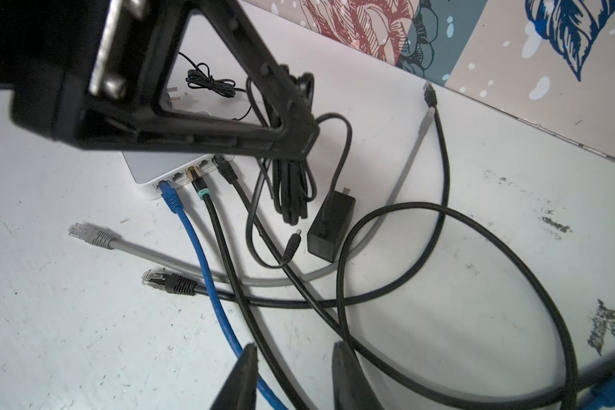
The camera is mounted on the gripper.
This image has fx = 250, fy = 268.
**If the robot pushed the adapter located at (329, 224) sideways toward the white switch located at (151, 174), would it push to the right or left, as seen by the camera? Format: JSON**
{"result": "left"}

**In a mirrored, selfie-style preview of this shot, which way from the adapter located at (329, 224) is the white switch located at (151, 174): right or left? Format: JSON**
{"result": "right"}

